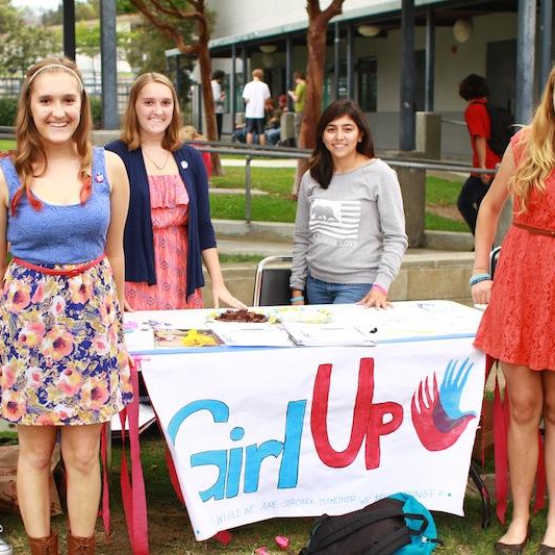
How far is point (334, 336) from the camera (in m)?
3.914
